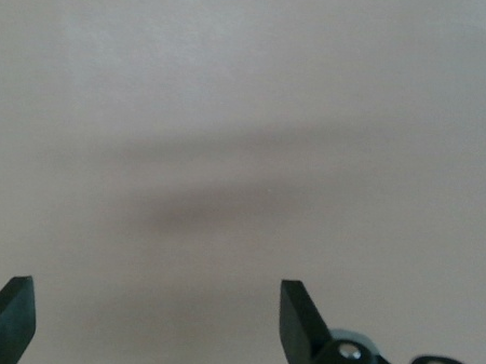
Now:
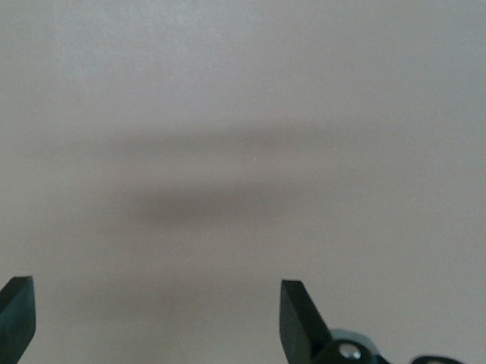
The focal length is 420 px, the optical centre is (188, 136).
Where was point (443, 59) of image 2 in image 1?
[447, 86]
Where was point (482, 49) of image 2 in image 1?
[485, 73]
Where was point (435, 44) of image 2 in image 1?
[439, 72]
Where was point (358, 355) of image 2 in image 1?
on the gripper
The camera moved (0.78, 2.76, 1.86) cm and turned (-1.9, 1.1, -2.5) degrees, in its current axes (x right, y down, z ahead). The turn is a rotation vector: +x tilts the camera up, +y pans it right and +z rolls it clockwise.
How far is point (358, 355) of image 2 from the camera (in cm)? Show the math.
Same point in image 1: it moves with the camera, so can't triangulate
Depth by eye ≈ 10.1 cm
